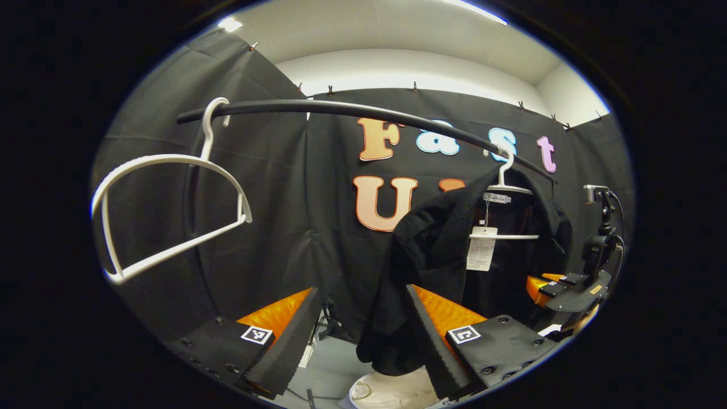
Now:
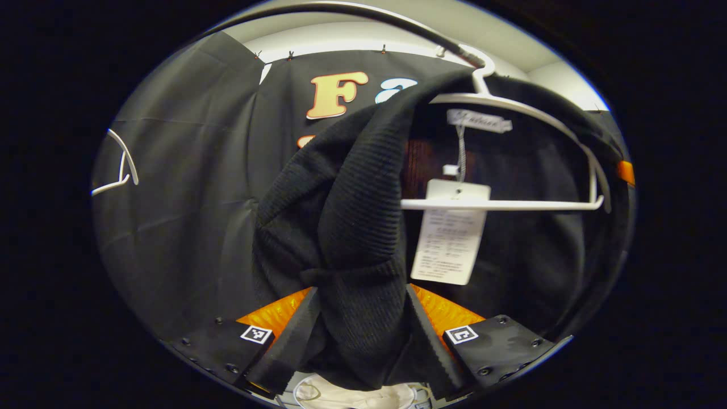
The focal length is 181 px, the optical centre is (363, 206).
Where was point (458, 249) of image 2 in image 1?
[484, 254]
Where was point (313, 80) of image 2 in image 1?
[360, 121]
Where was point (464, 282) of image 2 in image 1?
[487, 270]
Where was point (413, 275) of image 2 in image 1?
[467, 267]
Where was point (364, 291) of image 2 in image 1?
[454, 272]
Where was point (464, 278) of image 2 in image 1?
[487, 268]
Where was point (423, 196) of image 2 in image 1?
[471, 233]
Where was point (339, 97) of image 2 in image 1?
[386, 140]
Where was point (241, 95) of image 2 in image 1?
[294, 133]
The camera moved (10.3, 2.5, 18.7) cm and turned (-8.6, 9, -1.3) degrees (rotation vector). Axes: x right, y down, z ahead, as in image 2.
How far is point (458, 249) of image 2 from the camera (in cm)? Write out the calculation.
In image 1: (484, 254)
Lens distortion: too large to triangulate
Depth by eye ≈ 13.4 cm
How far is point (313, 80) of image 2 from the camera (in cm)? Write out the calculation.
In image 1: (360, 121)
Lens distortion: too large to triangulate
Depth by eye ≈ 73.5 cm
